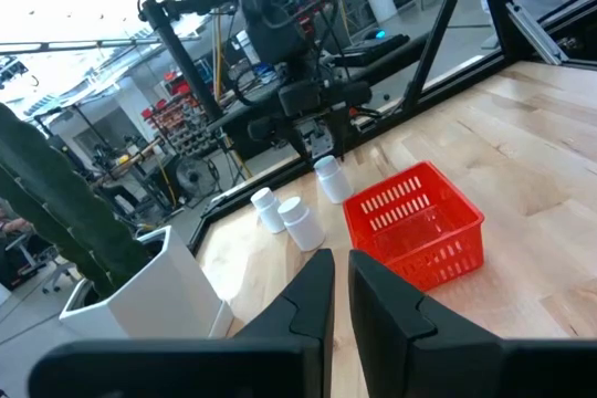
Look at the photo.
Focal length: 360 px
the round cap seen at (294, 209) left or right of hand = left
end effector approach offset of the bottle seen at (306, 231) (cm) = 35.7
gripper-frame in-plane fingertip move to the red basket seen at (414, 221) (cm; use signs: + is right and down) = (11.8, 11.7)
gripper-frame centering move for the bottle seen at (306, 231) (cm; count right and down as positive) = (-1.3, 15.2)
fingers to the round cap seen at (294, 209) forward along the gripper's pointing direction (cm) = 35.8
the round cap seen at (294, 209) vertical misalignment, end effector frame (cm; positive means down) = 12.0
